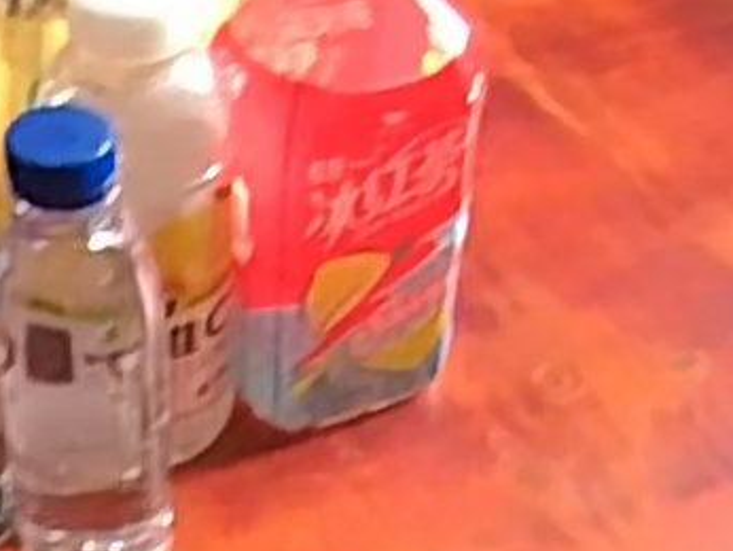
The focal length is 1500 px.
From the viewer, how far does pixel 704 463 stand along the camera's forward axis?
58.4cm

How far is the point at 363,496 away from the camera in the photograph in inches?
21.99

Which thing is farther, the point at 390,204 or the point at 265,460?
the point at 265,460

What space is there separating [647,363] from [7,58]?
11.42 inches

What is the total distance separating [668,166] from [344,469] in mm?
241

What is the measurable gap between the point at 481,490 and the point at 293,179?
148 mm

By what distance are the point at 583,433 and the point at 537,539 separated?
62mm

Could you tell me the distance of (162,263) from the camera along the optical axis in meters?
0.482

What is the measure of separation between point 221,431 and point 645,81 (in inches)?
12.28

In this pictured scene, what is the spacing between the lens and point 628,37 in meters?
0.795

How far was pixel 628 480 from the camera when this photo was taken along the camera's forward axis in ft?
1.891

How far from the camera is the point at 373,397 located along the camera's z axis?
57.4cm

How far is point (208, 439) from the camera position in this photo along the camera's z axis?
572 mm

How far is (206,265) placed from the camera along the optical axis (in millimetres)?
505

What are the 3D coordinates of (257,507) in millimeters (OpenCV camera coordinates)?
(-40, 86, 554)

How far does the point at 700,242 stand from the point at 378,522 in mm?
217

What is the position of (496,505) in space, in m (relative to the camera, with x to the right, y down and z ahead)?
(0.048, 0.085, 0.561)

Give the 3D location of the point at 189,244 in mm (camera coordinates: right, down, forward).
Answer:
(-58, -10, 491)

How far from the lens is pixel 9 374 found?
1.531 feet

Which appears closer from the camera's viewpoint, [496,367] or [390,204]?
[390,204]
